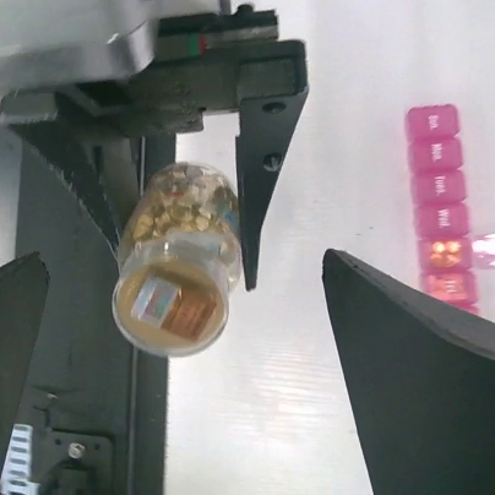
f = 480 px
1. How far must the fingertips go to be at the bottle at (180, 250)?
1.6 centimetres
